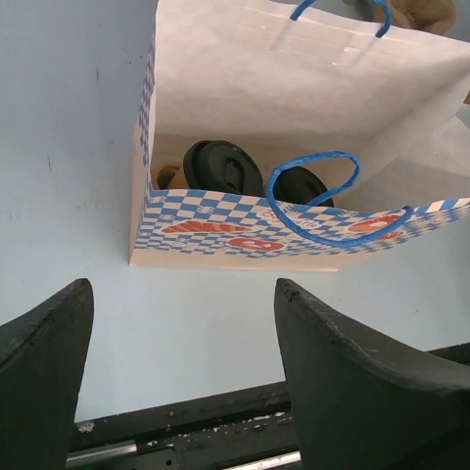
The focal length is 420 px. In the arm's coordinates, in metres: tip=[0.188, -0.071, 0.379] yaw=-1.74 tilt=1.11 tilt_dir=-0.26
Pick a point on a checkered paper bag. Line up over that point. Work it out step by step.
Checkered paper bag: pixel (299, 87)
Going straight down, the gripper lands at: (131, 319)
Error right in the image ≈ 0.149 m
Error up in the image ≈ 0.217 m
Image right, in the arm's axes = (cos(yaw), sin(yaw)) = (cos(-1.74), sin(-1.74)) = (-0.168, -0.986)
Image up, in the arm's axes = (-sin(yaw), cos(yaw)) = (0.986, -0.168)
Move = error right · image right + error up · image up = 0.149 · (-0.168, -0.986) + 0.217 · (0.986, -0.168) = (0.189, -0.183) m
Target = tip + move = (0.188, -0.071) + (0.189, -0.183) = (0.377, -0.254) m
Length of the move = √(0.189² + (-0.183)²) = 0.263 m
Already lined up (within 0.02 m)? 0.263 ≥ 0.02, so no
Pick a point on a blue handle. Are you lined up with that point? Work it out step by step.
Blue handle: pixel (376, 234)
Going straight down, the gripper lands at: (131, 319)
Error right in the image ≈ 0.184 m
Error up in the image ≈ 0.061 m
Image right, in the arm's axes = (cos(yaw), sin(yaw)) = (cos(-1.74), sin(-1.74)) = (-0.168, -0.986)
Image up, in the arm's axes = (-sin(yaw), cos(yaw)) = (0.986, -0.168)
Move = error right · image right + error up · image up = 0.184 · (-0.168, -0.986) + 0.061 · (0.986, -0.168) = (0.029, -0.192) m
Target = tip + move = (0.188, -0.071) + (0.029, -0.192) = (0.217, -0.263) m
Length of the move = √(0.029² + (-0.192)²) = 0.194 m
Lined up (within 0.02 m)? 0.194 ≥ 0.02, so no
